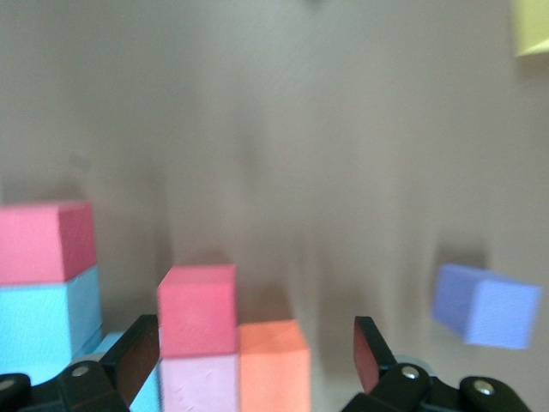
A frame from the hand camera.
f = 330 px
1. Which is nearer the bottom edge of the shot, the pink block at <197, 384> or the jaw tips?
The pink block at <197, 384> is nearer the bottom of the shot than the jaw tips.
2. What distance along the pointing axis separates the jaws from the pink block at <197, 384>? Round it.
Still 3 in.
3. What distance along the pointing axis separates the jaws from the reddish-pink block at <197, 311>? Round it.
Still 3 in.
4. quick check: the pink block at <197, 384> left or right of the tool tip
Should be left.
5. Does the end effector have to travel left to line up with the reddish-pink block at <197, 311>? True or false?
True
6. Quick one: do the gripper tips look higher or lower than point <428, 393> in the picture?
The gripper tips are higher in the picture.
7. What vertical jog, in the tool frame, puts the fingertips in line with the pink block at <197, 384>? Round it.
It's 3 in down.
